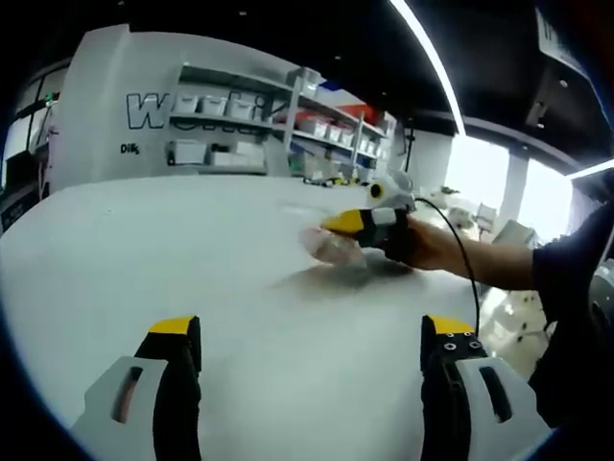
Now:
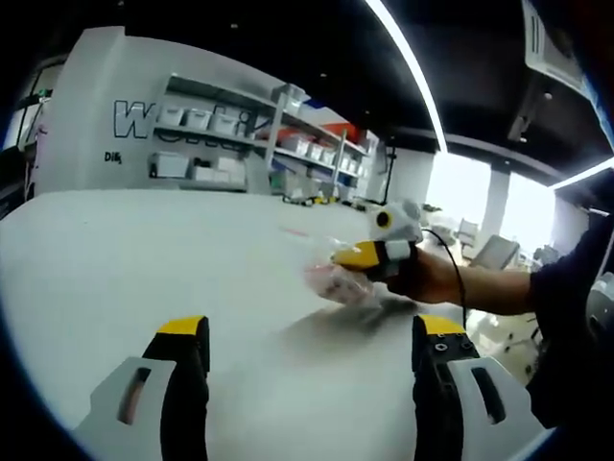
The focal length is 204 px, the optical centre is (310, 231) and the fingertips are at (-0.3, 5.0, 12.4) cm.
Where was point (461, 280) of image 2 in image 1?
[465, 253]
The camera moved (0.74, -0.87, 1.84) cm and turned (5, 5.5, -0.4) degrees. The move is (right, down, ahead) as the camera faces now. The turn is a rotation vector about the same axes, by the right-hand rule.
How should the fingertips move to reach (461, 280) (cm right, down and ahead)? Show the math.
Match in image 1: (465, 253)
Lens distortion: too large to triangulate
Depth by eye ≈ 24.0 cm
Right of the camera ≈ 23.0 cm
Down from the camera ≈ 7.6 cm
From the fingertips = (right, down, depth) − fingertips = (23.0, 7.6, 24.0) − (-0.3, 5.0, 12.4) = (23.3, 2.6, 11.6) cm
Between the fingers? no
